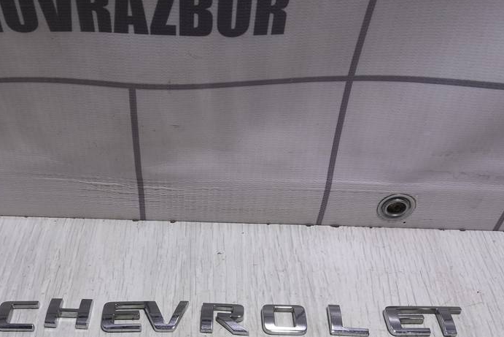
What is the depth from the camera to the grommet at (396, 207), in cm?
37.8
